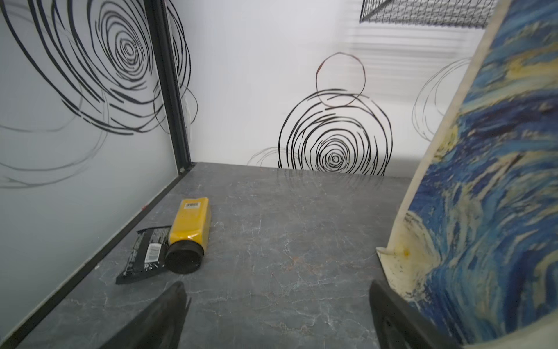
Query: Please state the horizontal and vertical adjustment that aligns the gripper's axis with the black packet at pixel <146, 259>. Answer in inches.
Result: left 6.4 inches, down 4.2 inches
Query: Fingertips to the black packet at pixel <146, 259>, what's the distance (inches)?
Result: 8.8 inches
